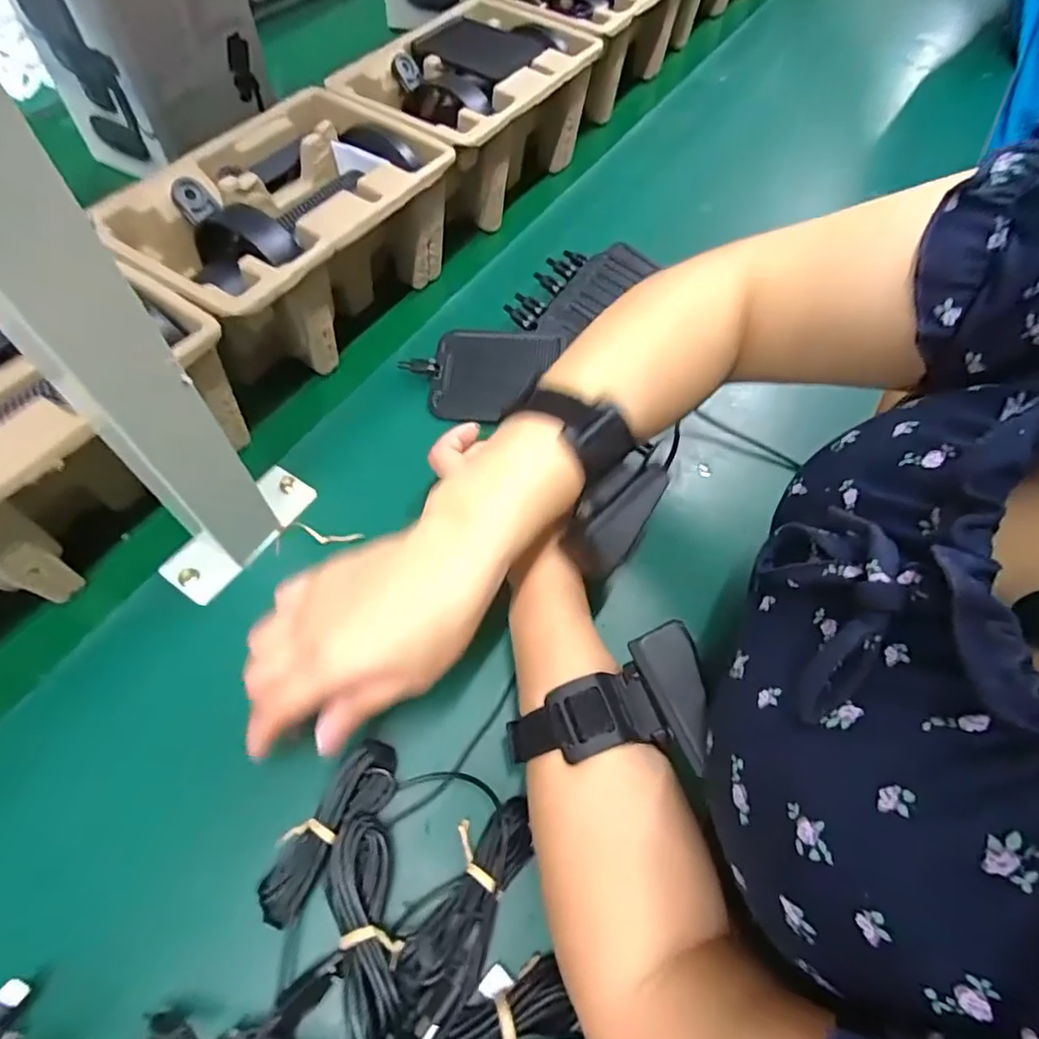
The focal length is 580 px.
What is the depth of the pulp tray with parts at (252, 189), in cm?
44.2
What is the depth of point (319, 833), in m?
0.284
